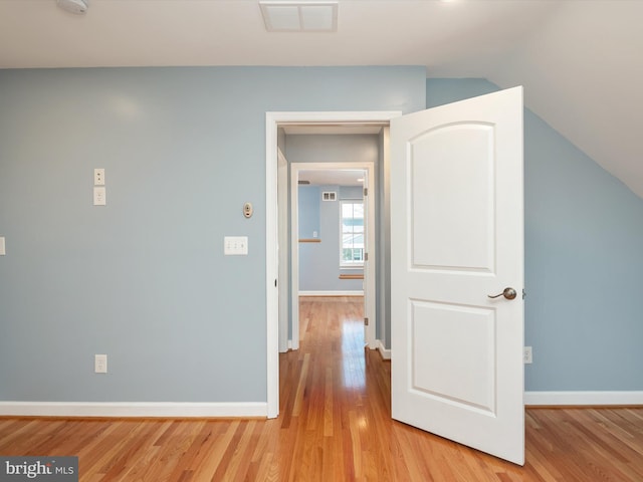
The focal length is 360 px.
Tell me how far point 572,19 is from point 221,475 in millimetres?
3037

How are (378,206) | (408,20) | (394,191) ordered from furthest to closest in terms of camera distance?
(378,206) > (394,191) > (408,20)

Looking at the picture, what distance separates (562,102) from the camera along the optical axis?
238 cm

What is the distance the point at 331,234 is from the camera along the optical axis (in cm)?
793

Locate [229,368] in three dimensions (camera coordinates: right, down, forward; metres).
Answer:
(-0.65, 0.90, 2.50)

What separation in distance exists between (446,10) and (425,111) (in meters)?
0.54

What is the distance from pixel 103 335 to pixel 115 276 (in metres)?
0.43

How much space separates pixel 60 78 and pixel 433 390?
3305mm

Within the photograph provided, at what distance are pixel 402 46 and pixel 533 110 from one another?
1.16 meters

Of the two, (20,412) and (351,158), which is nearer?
(20,412)

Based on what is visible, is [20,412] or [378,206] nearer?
[20,412]

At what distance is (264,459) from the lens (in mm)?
1997

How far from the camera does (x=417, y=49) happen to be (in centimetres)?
229

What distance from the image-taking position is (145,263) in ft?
8.29

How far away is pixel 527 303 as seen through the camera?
2.63 meters

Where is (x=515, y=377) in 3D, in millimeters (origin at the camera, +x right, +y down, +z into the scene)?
(1048, 734, 1915)

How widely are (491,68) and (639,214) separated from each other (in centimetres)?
151

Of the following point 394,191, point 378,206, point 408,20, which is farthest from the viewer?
point 378,206

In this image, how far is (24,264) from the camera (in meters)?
2.54

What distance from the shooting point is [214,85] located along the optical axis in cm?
252

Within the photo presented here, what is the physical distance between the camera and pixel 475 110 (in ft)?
6.68

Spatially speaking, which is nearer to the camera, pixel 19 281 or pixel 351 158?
pixel 19 281

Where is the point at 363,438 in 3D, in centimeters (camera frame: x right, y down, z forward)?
(26, 122, 219)
